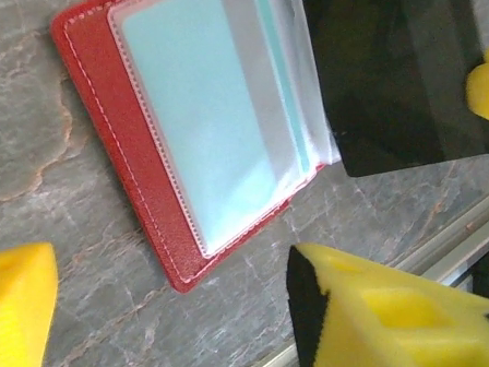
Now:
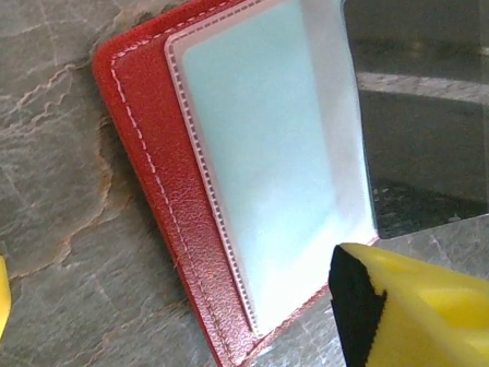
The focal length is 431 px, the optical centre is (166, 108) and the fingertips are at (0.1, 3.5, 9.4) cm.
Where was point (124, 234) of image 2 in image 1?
[85, 169]
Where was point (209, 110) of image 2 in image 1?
[148, 68]
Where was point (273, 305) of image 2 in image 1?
[216, 233]
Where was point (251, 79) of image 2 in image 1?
[180, 43]
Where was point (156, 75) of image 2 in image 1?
[102, 38]
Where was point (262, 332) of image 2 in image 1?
[208, 257]
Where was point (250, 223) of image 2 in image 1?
[191, 162]
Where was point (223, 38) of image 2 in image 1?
[154, 10]
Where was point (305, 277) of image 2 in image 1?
[242, 211]
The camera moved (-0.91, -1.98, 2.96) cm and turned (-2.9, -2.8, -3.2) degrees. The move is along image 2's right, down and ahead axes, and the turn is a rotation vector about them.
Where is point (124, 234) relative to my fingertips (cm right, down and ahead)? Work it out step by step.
Same point in image 1: (85, 169)
Lens distortion: small
Without the rotation = (85, 169) rotated by (2.9, 2.8, 3.2) degrees = (104, 143)
Disparity in y = 143 - 234 = -91 px
Pixels from centre = 143 - 108 = 35 px
Depth = (focal length × move down - pixels from centre × move ahead) / disparity = (431 × (-1.98) - 35 × 2.96) / (-91) = (-853.38 - 103.6) / (-91) = -956.98 / (-91) = 10.5 cm
Right of the camera = (x - centre x) × depth / focal length = (124 - 166) × 10.5 / 431 = -1.0 cm
Down from the camera = (y - centre y) × depth / focal length = (234 - 108) × 10.5 / 431 = 3.1 cm
Offset = (right, down, depth) - fingertips = (-1.0, 3.1, 10.5) - (0.1, 3.5, 9.4) = (-1.1, -0.4, 1.1) cm
Between the fingers? maybe
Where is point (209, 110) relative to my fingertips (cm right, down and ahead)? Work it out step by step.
Same point in image 1: (148, 68)
Lens distortion: small
Without the rotation = (148, 68) rotated by (2.9, 2.8, 3.2) degrees = (172, 46)
Disparity in y = 46 - 110 = -64 px
Pixels from centre = 46 - 108 = -62 px
Depth = (focal length × move down - pixels from centre × move ahead) / disparity = (431 × (-1.98) - (-62) × 2.96) / (-64) = (-853.38 - (-183.52)) / (-64) = -669.86 / (-64) = 10.5 cm
Right of the camera = (x - centre x) × depth / focal length = (209 - 166) × 10.5 / 431 = 1.0 cm
Down from the camera = (y - centre y) × depth / focal length = (110 - 108) × 10.5 / 431 = 0.0 cm
Offset = (right, down, depth) - fingertips = (1.0, 0.0, 10.5) - (0.1, 3.5, 9.4) = (0.9, -3.5, 1.1) cm
Between the fingers? no
